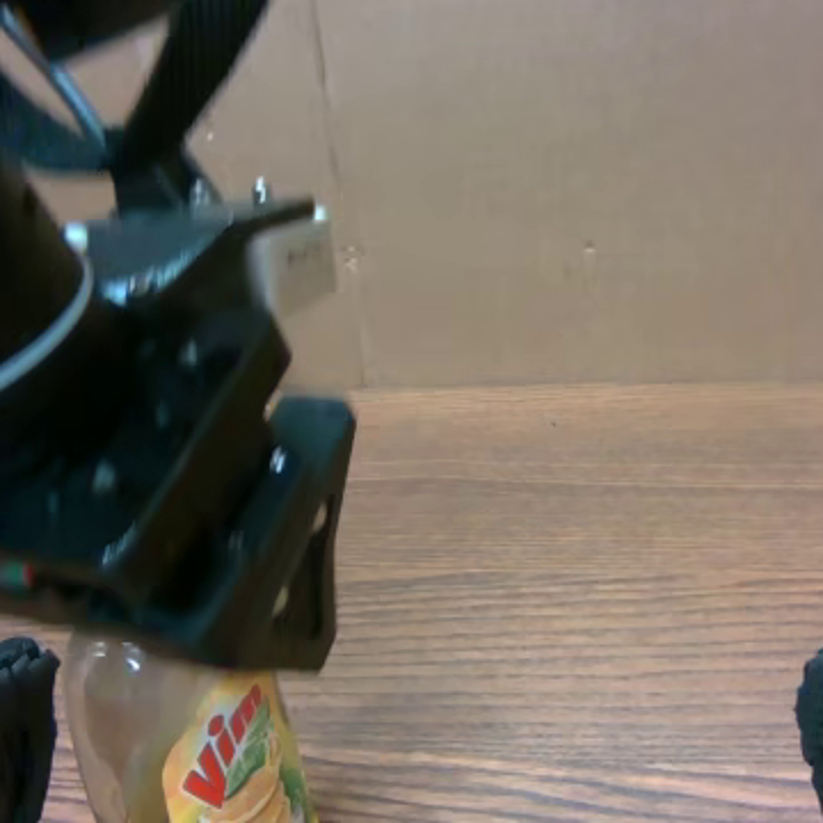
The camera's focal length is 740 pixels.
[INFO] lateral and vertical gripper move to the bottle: Left: 0.069 m, then down: 0.083 m
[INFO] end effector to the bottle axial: 0.068 m
